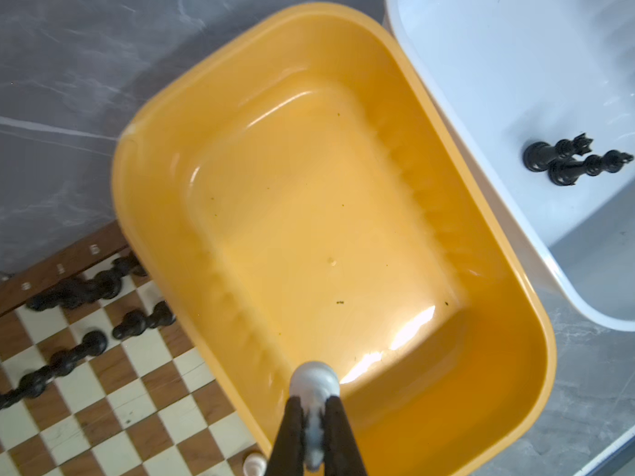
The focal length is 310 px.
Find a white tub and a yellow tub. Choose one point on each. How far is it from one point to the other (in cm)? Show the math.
White tub: pixel (625, 56), depth ≈ 21.4 cm
Yellow tub: pixel (314, 235), depth ≈ 22.0 cm
Difference across the image ≈ 24.6 cm
Depth difference = 22.0 - 21.4 = 0.6 cm
Straight-line distance = sqrt(difference across the image^2 + depth difference^2) = sqrt(24.6^2 + 0.6^2) = 24.6 cm
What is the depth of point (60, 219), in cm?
21.7
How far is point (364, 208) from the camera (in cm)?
22.0
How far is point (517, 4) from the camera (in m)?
0.217
